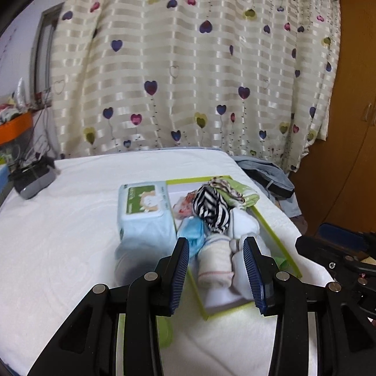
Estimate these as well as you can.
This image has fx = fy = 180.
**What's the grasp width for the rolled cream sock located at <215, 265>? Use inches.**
about 1.7 in

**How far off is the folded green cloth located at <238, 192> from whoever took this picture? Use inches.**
about 13.0 in

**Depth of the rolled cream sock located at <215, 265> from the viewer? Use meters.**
about 0.213 m

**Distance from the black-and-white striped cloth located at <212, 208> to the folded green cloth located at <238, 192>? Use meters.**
about 0.077 m

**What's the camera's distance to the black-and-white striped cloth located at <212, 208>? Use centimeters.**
about 27.5 cm

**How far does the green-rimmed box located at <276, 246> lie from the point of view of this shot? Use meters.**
about 0.280 m

